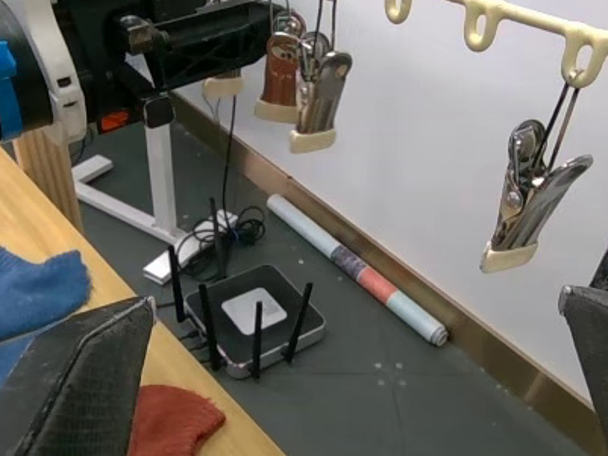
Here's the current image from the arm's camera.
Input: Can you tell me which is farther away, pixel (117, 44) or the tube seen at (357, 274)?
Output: tube seen at (357, 274)
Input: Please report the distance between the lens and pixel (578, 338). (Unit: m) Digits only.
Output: 0.102
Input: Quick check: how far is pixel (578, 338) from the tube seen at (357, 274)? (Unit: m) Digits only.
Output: 1.309
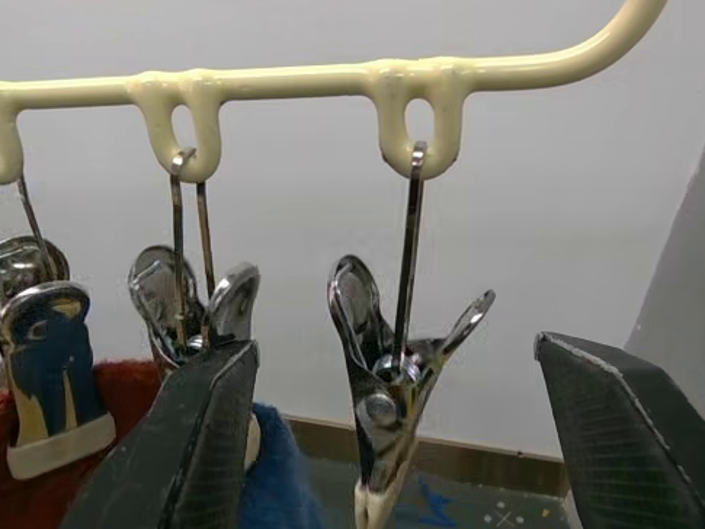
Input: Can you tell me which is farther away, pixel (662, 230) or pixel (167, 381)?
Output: pixel (662, 230)
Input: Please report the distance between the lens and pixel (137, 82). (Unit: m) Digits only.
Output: 0.146
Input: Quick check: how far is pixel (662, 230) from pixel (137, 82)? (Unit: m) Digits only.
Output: 0.823
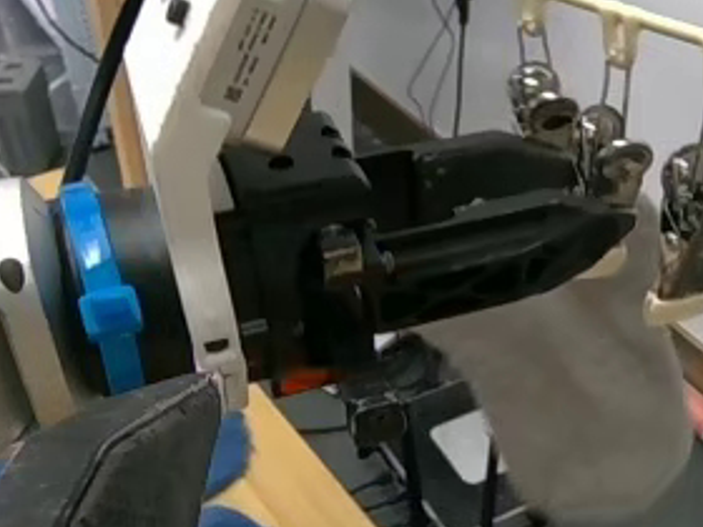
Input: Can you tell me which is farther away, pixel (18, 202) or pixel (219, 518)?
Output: pixel (219, 518)
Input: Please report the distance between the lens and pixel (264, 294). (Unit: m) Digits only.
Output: 0.216
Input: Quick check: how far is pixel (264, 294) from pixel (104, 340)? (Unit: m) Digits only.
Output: 0.034
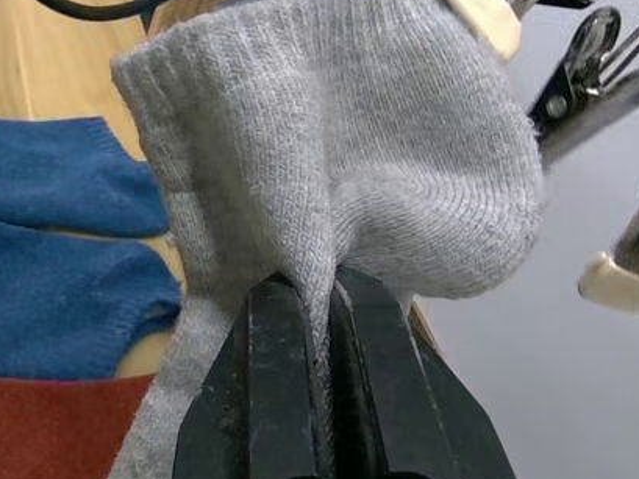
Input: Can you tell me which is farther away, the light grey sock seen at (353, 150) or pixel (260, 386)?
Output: light grey sock seen at (353, 150)
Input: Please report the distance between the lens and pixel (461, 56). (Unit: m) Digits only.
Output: 0.106
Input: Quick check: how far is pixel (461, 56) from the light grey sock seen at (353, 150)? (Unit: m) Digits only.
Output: 0.024
